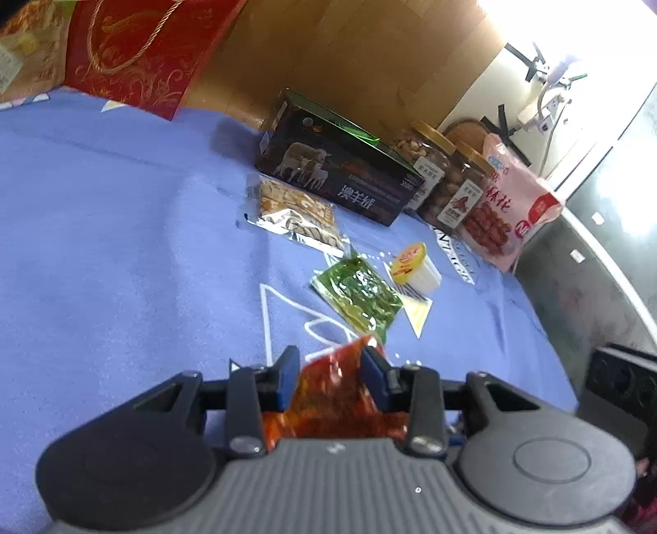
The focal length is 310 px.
| the surface at (x=448, y=35) to the surface at (x=233, y=286) dist | 51.0 cm. |
| the surface at (x=386, y=346) to the surface at (x=460, y=104) dist | 49.5 cm. |
| the surface at (x=411, y=283) to the surface at (x=99, y=281) dist | 26.4 cm. |
| lens-to-surface at (x=411, y=283) distance | 29.9 cm. |
